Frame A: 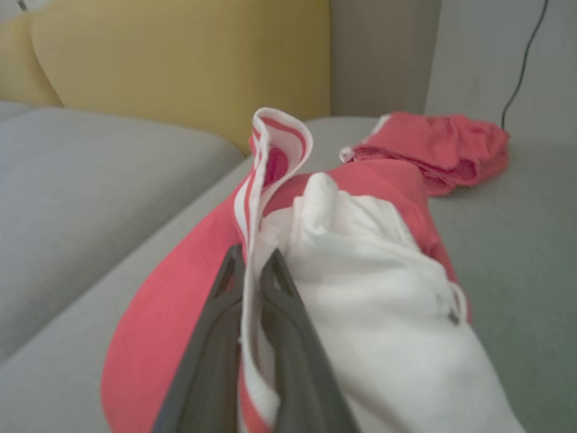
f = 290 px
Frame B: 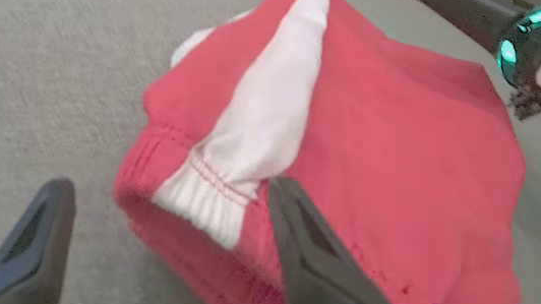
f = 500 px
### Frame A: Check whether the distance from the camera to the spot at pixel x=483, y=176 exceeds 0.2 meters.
yes

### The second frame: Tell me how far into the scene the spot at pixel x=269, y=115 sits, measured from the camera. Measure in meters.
It's about 0.142 meters away.

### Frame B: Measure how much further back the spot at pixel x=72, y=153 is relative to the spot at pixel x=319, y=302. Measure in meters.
My estimate is 0.080 meters.

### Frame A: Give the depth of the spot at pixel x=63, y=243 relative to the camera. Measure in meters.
About 0.400 meters.

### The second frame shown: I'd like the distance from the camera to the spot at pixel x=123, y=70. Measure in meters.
I'd estimate 0.211 meters.

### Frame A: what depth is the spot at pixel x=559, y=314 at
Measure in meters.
0.231 meters or so.

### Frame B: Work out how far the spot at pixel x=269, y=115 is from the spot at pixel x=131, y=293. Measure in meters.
Looks like 0.068 meters.

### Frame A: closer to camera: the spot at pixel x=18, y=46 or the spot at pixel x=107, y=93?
Pretty sure it's the spot at pixel x=107, y=93.

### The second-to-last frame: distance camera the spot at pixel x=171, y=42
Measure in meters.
I'd say 0.613 meters.

